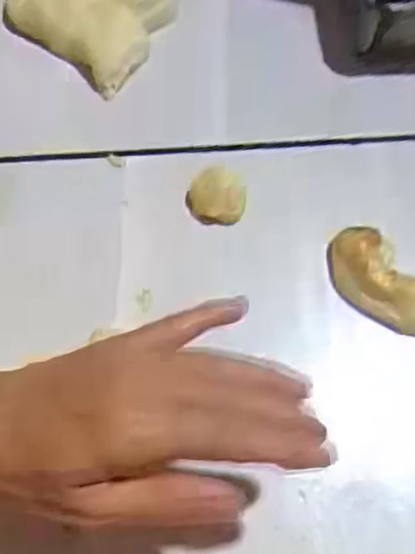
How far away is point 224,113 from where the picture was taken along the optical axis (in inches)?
20.43

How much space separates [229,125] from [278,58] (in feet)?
0.214

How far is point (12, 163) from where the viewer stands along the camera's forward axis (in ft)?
1.338

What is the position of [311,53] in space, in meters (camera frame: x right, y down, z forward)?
(0.072, -0.161, 0.485)

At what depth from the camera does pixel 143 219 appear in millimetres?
412

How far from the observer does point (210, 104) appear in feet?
1.682

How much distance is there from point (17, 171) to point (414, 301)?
0.829 ft

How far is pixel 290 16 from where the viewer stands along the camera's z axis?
477mm

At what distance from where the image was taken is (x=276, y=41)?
481 millimetres

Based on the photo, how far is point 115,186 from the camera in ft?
1.331

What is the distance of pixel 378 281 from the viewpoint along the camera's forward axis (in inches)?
14.48

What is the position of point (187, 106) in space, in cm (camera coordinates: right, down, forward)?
(-1.8, -13.3, 51.5)

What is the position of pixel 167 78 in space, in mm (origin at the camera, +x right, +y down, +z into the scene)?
(-32, -148, 492)

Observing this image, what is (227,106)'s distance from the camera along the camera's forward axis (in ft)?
1.688
